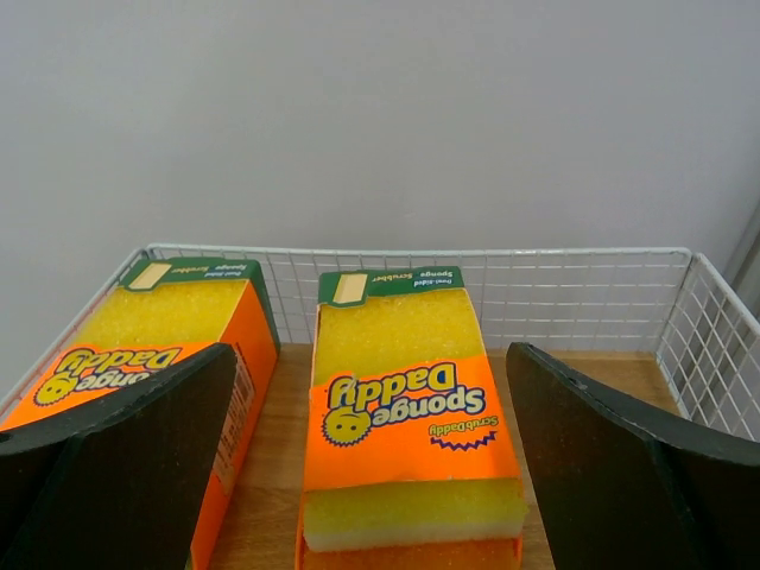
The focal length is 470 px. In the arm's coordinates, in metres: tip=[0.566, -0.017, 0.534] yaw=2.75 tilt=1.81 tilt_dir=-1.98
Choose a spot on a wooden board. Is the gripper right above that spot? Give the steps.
Wooden board: pixel (257, 539)
Spot straight below the gripper: (374, 414)
Gap right in the image ≈ -0.055 m
Gap up in the image ≈ -0.011 m
Image right, in the arm's axes = (cos(yaw), sin(yaw)) = (cos(2.75), sin(2.75)) = (-0.924, 0.382)
Image up, in the arm's axes = (-sin(yaw), cos(yaw)) = (-0.382, -0.924)
Move = gap right * image right + gap up * image up = -0.055 * (-0.924, 0.382) + (-0.011) * (-0.382, -0.924) = (0.055, -0.011) m
Goal = tip + move = (0.566, -0.017) + (0.055, -0.011) = (0.621, -0.028) m
Length of the move = sqrt(0.055^2 + (-0.011)^2) = 0.056 m
Lined up (within 0.02 m)? 0.056 >= 0.02, so no
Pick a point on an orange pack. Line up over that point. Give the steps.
Orange pack: pixel (172, 308)
Spot straight below the gripper: (374, 414)
Gap right in the image ≈ -0.096 m
Gap up in the image ≈ 0.065 m
Image right, in the arm's axes = (cos(yaw), sin(yaw)) = (cos(2.75), sin(2.75)) = (-0.924, 0.382)
Image up, in the arm's axes = (-sin(yaw), cos(yaw)) = (-0.382, -0.924)
Move = gap right * image right + gap up * image up = -0.096 * (-0.924, 0.382) + 0.065 * (-0.382, -0.924) = (0.064, -0.097) m
Goal = tip + move = (0.566, -0.017) + (0.064, -0.097) = (0.630, -0.114) m
Length of the move = sqrt(0.064^2 + (-0.097)^2) = 0.116 m
Lined up before the move (within 0.02 m)? 0.116 >= 0.02, so no
